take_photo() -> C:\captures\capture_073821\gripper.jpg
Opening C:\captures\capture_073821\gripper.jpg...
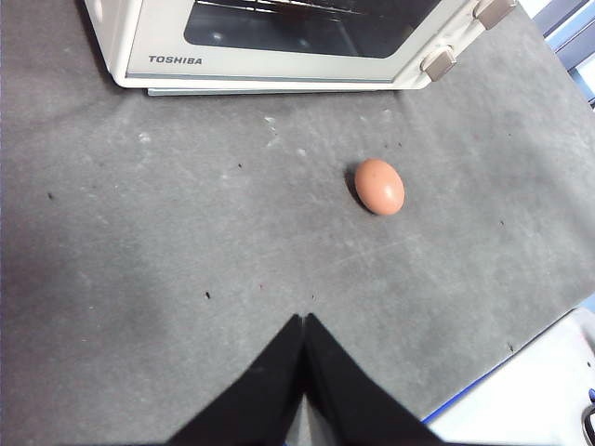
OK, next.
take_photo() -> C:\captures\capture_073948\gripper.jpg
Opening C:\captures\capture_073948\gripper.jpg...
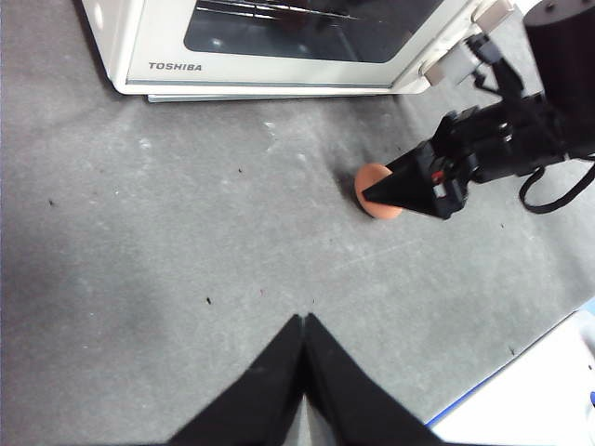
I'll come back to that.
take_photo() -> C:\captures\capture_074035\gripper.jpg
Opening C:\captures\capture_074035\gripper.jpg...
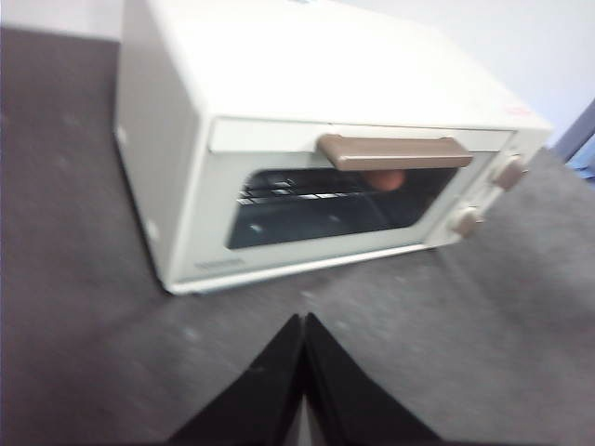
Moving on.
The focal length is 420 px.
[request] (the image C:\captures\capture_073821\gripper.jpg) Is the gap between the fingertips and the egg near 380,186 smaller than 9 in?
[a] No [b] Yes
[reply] [a]
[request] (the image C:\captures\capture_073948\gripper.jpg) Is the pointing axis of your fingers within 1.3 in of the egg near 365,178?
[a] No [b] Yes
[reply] [a]
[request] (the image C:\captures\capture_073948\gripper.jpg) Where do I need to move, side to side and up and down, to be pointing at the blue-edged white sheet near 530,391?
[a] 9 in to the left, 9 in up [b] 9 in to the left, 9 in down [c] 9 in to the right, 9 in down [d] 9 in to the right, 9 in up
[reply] [c]
